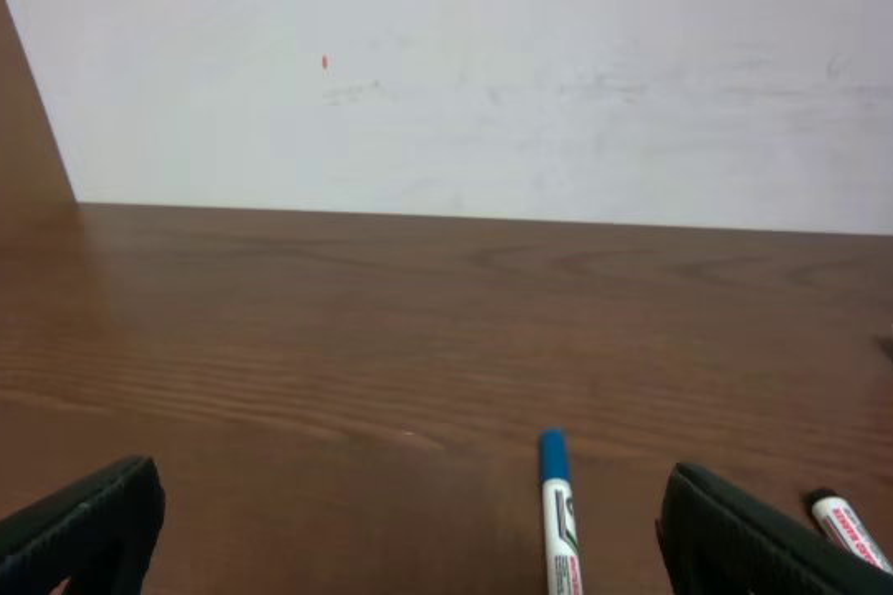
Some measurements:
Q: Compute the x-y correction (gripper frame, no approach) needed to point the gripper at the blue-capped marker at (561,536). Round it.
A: The gripper should go 7 centimetres right and 14 centimetres down.
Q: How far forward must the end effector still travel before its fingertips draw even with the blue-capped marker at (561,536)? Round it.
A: 10 centimetres from the fingertips.
